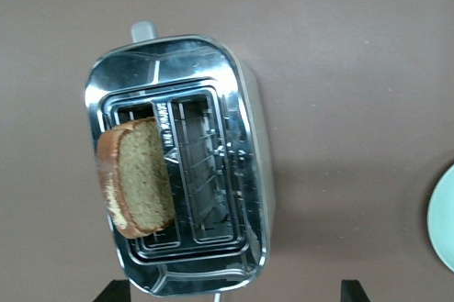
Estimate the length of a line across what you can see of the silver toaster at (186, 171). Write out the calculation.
Actual span ≈ 24.3 cm
Edge pixels: (160, 39), (210, 292)
Apparent span = sqrt((210 - 160)^2 + (292 - 39)^2) = 258 px
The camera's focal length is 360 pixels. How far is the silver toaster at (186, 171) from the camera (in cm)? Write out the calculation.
Distance from the camera = focal length * actual span / apparent span = 360 * 24.3 / 258 = 33.9 cm
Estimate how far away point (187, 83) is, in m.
0.320
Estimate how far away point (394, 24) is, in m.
0.474
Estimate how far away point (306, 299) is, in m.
0.534
